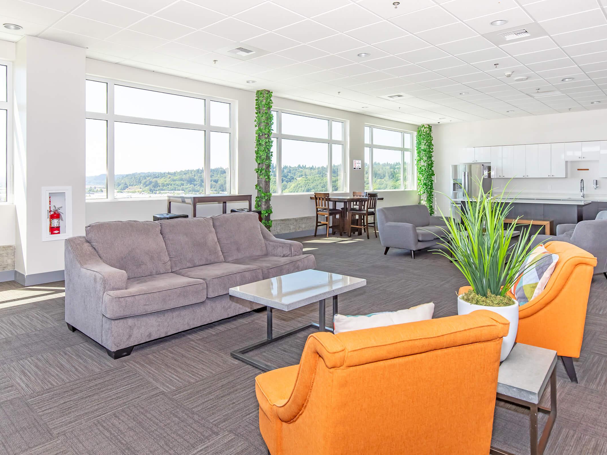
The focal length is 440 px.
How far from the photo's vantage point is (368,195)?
10364mm

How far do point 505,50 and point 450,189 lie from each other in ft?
25.4

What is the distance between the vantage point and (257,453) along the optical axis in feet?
6.94

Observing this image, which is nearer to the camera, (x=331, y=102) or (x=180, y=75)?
(x=180, y=75)

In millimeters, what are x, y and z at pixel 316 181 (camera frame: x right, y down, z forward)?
(335, -1133, 10768)

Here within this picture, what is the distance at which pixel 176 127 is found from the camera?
7871 millimetres

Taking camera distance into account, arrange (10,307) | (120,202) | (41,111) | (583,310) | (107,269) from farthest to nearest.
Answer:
(120,202) > (41,111) > (10,307) > (107,269) > (583,310)

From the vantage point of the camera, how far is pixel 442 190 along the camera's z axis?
1409 cm

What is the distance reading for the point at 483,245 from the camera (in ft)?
6.72

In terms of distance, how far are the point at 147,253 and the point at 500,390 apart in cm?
320

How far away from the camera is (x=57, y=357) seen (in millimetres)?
3312

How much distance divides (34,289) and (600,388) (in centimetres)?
584

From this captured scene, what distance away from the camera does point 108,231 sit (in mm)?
3896

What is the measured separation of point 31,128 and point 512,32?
6.04 meters

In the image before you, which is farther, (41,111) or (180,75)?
(180,75)

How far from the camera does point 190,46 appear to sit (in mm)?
5929

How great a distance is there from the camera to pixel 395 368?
1.29 m

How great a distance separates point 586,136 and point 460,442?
38.4 ft

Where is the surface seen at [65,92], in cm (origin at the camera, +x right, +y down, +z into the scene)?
(-312, -178, 584)

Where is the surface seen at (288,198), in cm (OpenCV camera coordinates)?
(-34, -66, 984)

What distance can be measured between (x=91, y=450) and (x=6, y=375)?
4.25 feet

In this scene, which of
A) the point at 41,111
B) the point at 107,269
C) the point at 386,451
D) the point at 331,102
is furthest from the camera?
the point at 331,102
